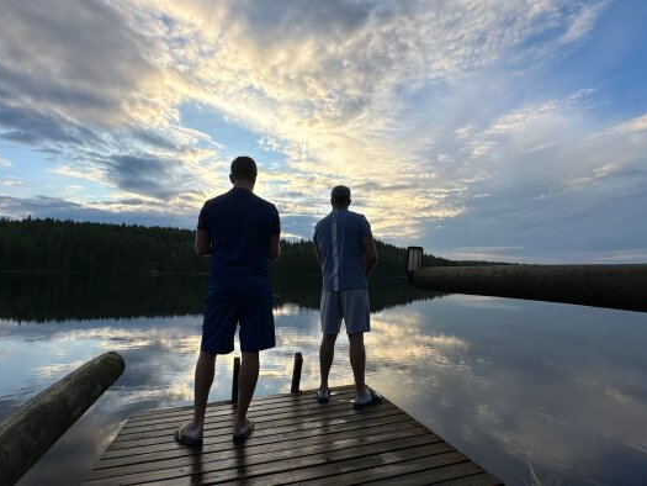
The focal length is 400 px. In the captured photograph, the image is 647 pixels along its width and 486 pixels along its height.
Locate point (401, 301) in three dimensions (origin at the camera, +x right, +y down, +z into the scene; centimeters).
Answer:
(1110, 845, 5788)

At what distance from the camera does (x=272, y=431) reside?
4.69m

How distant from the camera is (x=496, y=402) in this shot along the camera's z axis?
42.7ft

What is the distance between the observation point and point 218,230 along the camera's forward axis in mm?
3890

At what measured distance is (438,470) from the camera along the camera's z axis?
390cm

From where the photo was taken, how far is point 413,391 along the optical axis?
13677 millimetres

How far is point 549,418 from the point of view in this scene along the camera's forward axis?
39.0ft

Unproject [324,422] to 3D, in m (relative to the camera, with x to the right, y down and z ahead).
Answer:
(0.01, 2.22, 4.99)

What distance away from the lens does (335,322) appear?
17.3ft

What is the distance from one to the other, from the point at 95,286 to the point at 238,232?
7117cm

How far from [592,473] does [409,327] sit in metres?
21.8

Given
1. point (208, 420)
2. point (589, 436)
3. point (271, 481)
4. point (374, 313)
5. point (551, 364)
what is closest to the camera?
point (271, 481)

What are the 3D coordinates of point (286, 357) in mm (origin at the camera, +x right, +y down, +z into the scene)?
(-1645, 5091, 17996)

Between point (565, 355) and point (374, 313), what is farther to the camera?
point (374, 313)

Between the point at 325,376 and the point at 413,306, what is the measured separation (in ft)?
154

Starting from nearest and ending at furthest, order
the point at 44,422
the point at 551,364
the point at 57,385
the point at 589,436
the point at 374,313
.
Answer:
the point at 44,422 < the point at 57,385 < the point at 589,436 < the point at 551,364 < the point at 374,313

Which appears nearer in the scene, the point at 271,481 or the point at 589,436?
the point at 271,481

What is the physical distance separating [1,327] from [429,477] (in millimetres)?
28661

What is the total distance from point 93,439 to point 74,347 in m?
12.1

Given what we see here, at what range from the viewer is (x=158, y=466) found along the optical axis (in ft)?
12.5

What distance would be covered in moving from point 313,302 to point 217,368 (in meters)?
34.8

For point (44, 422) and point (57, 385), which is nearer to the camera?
point (44, 422)

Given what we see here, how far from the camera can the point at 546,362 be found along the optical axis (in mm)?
19774
